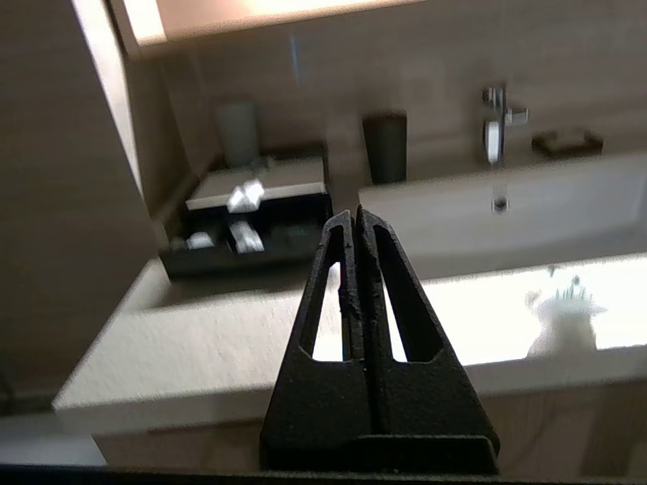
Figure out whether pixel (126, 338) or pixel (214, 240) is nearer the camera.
pixel (126, 338)
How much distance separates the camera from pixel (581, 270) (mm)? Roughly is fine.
454
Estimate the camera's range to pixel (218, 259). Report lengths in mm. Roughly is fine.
532
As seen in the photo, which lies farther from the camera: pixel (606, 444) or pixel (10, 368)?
pixel (10, 368)
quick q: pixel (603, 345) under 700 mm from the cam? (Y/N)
Y
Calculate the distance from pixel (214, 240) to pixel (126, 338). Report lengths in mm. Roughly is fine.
181
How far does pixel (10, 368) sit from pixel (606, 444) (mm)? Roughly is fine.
930
